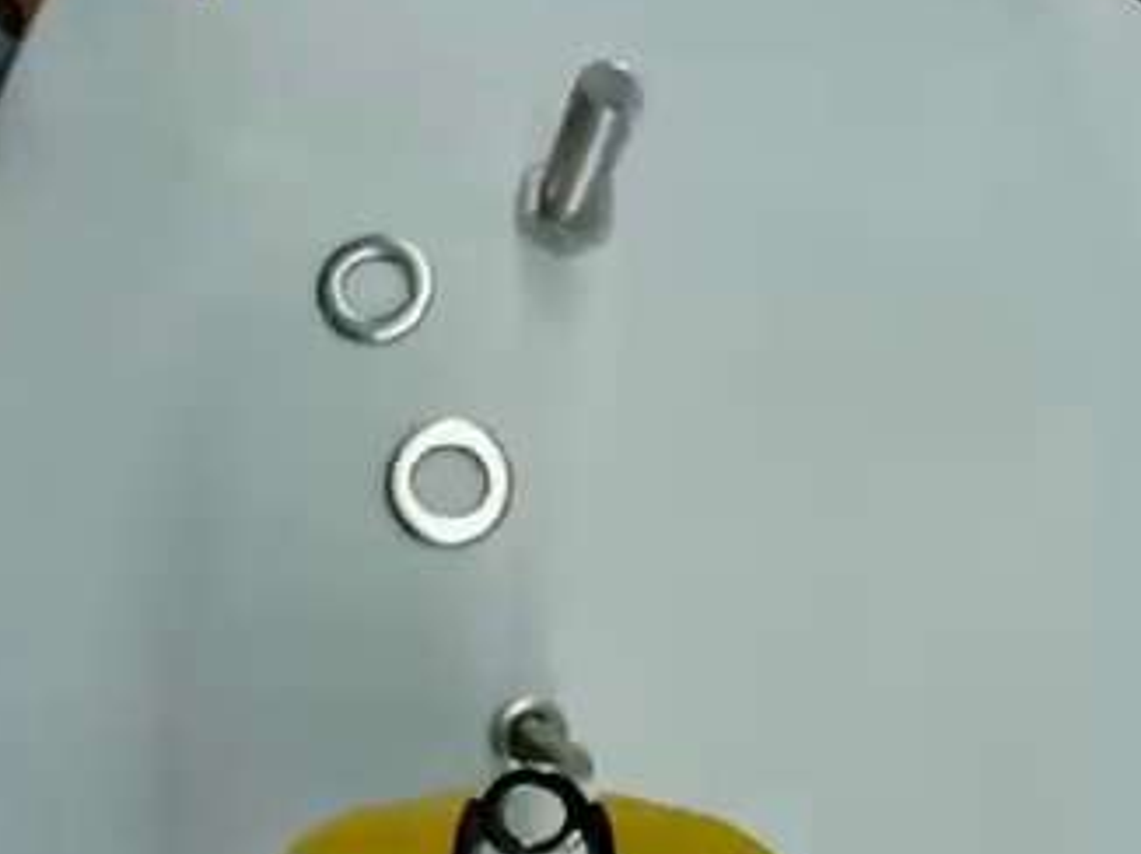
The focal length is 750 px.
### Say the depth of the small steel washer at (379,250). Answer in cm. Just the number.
22.4

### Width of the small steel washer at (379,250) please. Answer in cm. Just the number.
3.5

